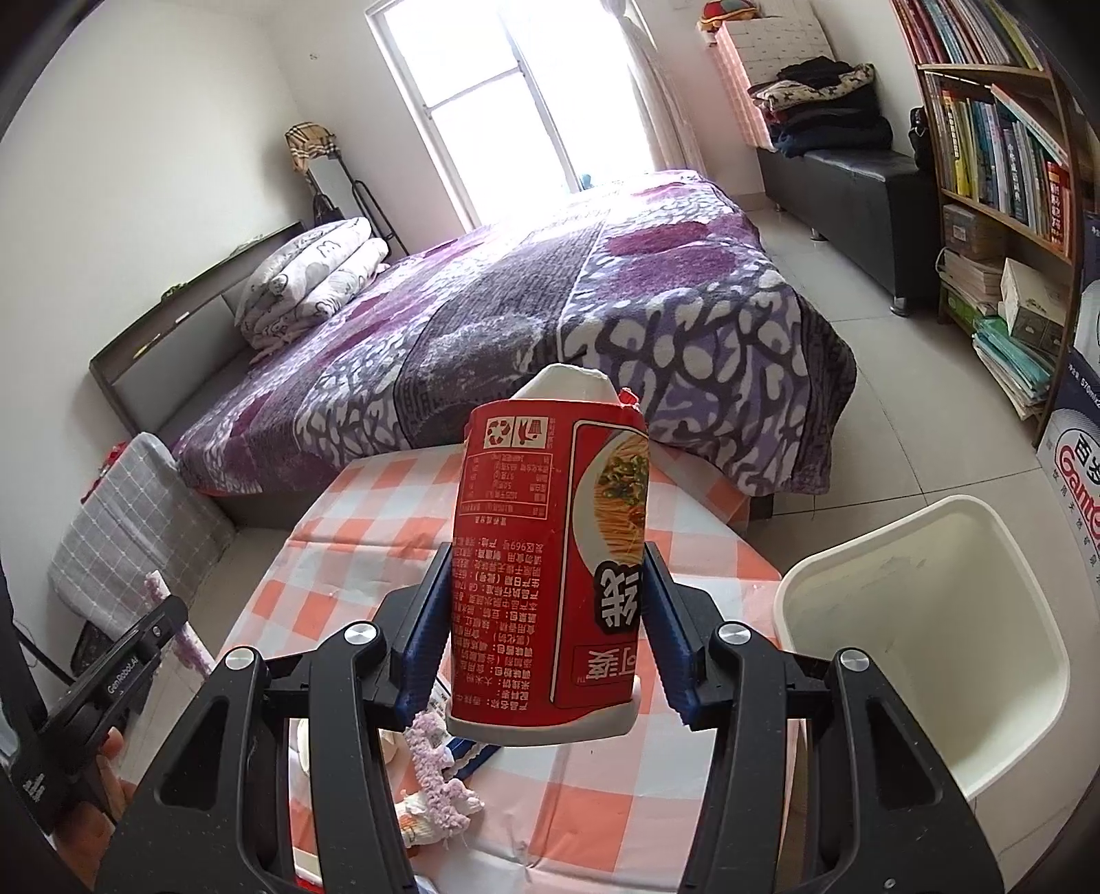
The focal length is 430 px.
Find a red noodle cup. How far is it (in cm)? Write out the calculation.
Location: (555, 476)
Opposite edges: (453, 560), (640, 570)
Size in the image = √((640 - 453)² + (570 - 560)²) = 187 px
True size ≈ 4.5 cm
Distance = focal length × true size / size in the image = 430 × 4.5 / 187 = 10.3 cm
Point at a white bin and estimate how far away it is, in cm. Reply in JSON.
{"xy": [895, 582], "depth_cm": 27.4}
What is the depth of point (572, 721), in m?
0.086
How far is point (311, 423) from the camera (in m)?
0.676
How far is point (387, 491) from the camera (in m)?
0.517
